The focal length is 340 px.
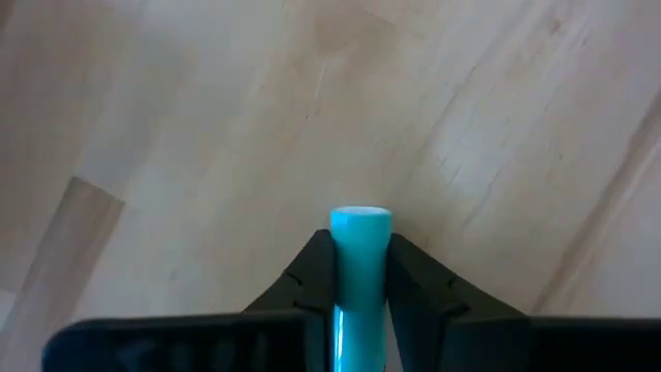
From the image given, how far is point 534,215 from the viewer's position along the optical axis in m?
0.111

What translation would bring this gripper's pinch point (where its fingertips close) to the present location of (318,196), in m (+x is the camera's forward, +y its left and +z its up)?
(0.007, 0.015, 0.016)

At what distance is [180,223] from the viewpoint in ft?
0.396

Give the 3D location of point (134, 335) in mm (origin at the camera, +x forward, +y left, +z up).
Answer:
(36, 21, -16)

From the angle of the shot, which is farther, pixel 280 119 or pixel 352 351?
pixel 280 119

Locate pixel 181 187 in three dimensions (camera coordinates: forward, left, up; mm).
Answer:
(120, 55, 1)

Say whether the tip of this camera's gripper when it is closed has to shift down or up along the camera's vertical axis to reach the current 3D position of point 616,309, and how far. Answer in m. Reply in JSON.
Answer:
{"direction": "down", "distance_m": 0.021}

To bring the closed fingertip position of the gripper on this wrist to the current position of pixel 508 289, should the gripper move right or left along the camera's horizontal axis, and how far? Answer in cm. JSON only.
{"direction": "right", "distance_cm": 5.0}

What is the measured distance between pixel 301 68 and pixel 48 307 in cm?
13.2

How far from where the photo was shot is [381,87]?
112 millimetres

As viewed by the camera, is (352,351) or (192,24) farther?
(192,24)

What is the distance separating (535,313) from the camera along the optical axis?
113mm

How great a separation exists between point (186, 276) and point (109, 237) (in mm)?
32

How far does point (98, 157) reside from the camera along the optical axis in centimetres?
12.1

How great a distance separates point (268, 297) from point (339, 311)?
35mm

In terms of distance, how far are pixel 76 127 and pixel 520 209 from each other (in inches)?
6.27

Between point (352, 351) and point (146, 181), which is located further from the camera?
point (146, 181)

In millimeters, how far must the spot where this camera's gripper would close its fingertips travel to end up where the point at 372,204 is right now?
15

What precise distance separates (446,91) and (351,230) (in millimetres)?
58

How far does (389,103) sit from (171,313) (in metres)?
0.109

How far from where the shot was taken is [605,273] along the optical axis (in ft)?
0.362

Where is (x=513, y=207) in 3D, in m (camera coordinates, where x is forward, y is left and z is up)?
(0.111, -0.060, -0.006)

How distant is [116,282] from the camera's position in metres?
0.124

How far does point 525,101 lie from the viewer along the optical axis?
10.9 centimetres

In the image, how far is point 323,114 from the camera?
114mm
